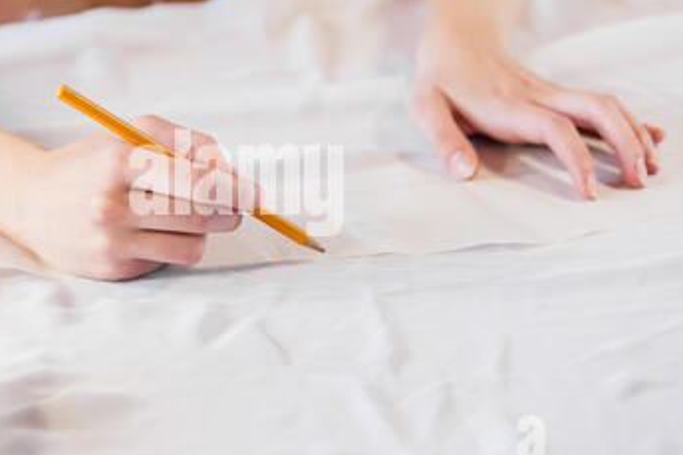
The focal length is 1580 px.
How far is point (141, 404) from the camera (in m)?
0.772
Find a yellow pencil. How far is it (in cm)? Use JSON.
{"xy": [161, 148], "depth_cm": 84.8}
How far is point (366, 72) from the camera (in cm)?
113.1
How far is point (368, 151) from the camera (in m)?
1.011
